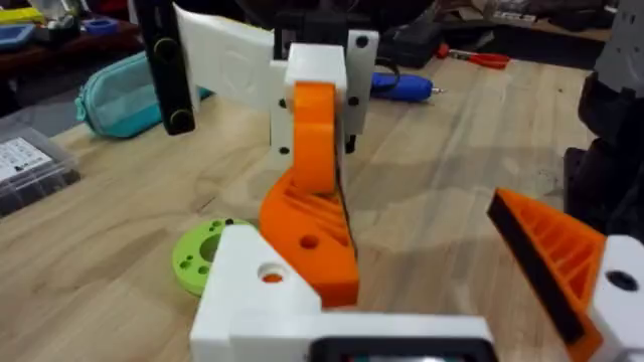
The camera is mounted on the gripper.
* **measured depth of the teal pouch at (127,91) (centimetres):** 55.9
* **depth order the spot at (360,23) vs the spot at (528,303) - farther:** spot at (528,303)
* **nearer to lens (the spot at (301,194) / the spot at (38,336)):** spot at (301,194)
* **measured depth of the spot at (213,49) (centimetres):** 26.7
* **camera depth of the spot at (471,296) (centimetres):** 34.2
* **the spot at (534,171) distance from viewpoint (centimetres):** 50.1
